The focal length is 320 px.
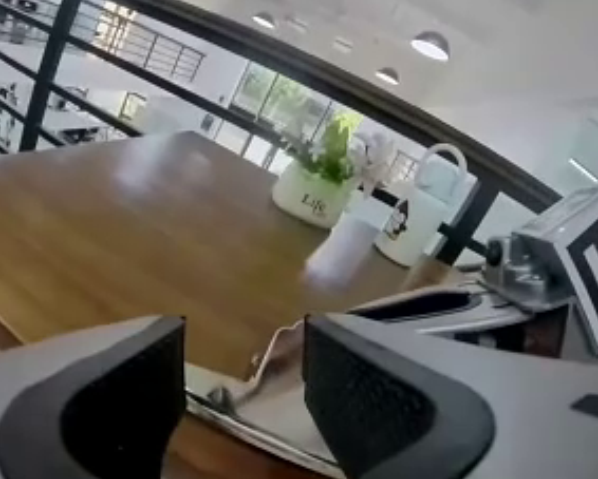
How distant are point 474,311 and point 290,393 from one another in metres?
0.117

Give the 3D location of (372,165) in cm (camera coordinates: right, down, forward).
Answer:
(11.1, -10.6, 46.4)

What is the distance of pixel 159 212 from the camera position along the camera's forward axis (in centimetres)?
32.7

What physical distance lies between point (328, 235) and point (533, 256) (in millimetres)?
359

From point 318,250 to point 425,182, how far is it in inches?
9.34

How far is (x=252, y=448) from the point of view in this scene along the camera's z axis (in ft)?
0.557

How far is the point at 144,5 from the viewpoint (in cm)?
67.1

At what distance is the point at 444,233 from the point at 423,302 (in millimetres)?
713

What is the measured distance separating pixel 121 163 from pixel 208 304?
243mm

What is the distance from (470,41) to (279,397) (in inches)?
242.76

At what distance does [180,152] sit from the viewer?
0.517 m

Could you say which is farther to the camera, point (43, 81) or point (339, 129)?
point (43, 81)

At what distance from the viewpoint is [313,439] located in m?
0.176

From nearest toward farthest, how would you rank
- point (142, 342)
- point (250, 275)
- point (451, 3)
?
point (142, 342)
point (250, 275)
point (451, 3)

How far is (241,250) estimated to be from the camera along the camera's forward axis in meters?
0.356

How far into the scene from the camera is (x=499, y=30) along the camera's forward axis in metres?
3.830

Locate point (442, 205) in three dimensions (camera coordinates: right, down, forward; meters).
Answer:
(0.252, -0.051, 0.549)

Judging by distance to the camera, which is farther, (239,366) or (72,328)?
(239,366)

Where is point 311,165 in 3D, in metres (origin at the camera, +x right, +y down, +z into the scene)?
(0.021, -0.114, 0.491)

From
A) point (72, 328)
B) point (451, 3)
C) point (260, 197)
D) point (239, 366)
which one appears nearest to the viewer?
point (72, 328)

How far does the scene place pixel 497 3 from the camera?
3300 millimetres

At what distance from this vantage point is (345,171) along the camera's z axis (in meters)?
0.465

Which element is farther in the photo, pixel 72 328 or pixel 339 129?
pixel 339 129
